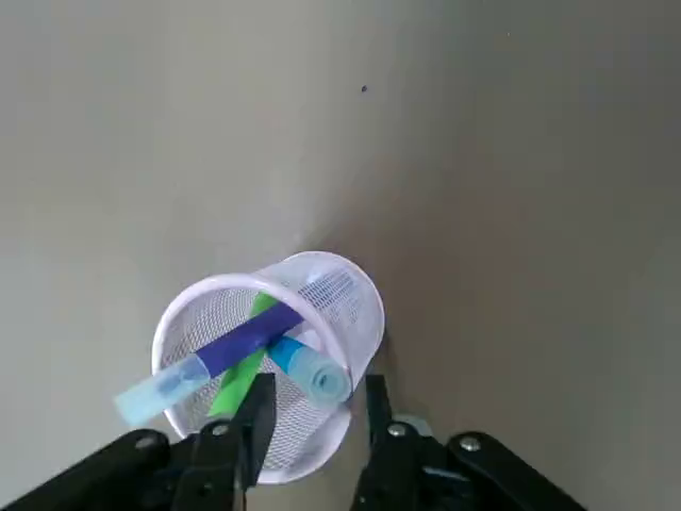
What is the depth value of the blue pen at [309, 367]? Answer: 158 millimeters
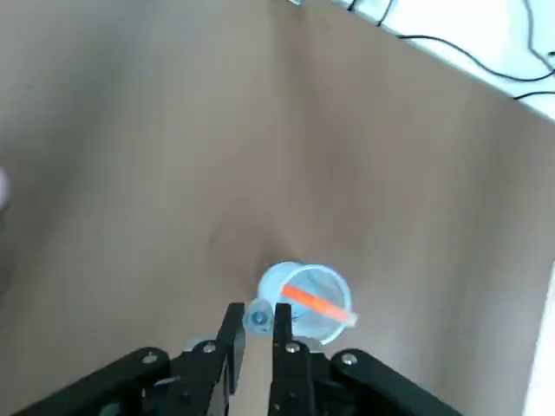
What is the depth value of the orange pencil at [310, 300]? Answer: 405 millimeters
